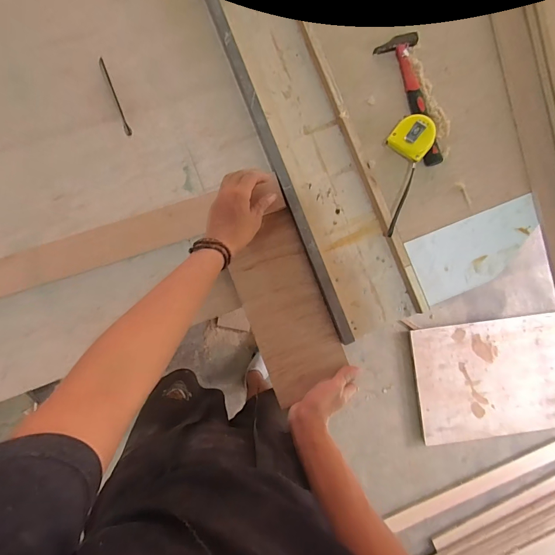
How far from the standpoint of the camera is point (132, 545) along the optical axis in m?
0.264

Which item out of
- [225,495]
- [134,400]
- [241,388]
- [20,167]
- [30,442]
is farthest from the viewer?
[241,388]

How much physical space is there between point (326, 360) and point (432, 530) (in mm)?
1448

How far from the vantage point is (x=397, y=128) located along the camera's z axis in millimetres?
595

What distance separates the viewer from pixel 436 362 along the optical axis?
4.854 ft

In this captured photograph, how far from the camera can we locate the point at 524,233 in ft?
2.068

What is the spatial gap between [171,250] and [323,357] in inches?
12.65

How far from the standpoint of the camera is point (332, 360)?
0.573m

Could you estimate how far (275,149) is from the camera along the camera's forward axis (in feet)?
1.902

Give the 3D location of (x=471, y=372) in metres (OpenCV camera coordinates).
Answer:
(0.860, 0.422, 1.516)

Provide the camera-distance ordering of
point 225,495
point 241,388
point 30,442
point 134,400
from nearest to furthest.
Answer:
point 30,442 → point 134,400 → point 225,495 → point 241,388

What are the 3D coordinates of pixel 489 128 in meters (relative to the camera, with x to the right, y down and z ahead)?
(0.391, -0.273, 0.628)

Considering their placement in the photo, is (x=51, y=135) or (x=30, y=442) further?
(x=51, y=135)

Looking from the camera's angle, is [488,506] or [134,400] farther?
[488,506]

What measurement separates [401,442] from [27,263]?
151.8 cm

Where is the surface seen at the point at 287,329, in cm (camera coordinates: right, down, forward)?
(1.6, 8.7, 57.5)

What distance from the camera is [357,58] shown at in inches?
24.80

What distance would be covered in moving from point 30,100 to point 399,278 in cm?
72.1

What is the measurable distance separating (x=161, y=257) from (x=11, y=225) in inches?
10.04

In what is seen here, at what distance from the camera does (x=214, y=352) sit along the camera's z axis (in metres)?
1.487

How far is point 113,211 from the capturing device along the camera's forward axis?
1.963ft

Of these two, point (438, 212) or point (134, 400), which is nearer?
point (134, 400)

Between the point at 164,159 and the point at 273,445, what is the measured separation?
0.516 meters
